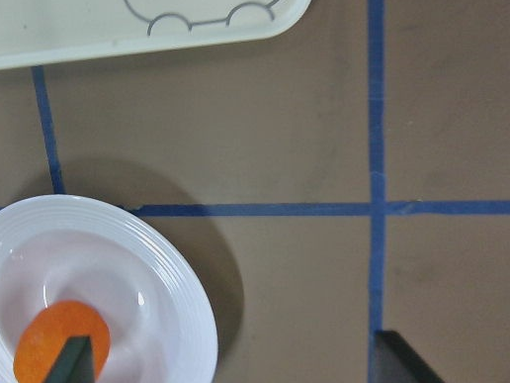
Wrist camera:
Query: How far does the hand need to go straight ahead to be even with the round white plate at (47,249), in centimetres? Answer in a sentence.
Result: Along where the gripper points, the separation between its tips and the round white plate at (47,249) is 21.2cm.
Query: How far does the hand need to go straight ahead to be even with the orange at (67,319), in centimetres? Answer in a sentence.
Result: Along where the gripper points, the separation between its tips and the orange at (67,319) is 19.2cm.
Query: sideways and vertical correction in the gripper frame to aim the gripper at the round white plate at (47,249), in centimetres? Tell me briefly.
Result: It's 13.3cm to the left and 2.4cm down.
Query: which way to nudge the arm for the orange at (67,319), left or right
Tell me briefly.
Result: The orange at (67,319) is positioned to the gripper's left.
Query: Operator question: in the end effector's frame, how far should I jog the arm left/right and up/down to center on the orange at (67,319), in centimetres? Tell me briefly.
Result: You'd move 11.3cm to the left and 7.4cm down.
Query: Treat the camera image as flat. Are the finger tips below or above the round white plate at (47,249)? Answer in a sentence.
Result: In the camera image, the finger tips are below the round white plate at (47,249).
